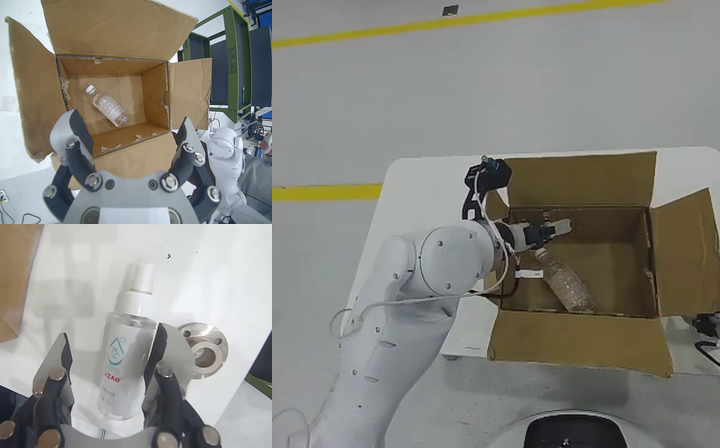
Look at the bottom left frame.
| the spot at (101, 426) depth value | 187 mm |
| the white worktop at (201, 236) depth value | 145 mm |
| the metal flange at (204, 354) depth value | 152 mm |
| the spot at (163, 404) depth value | 71 mm |
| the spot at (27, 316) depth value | 160 mm |
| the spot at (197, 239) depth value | 145 mm |
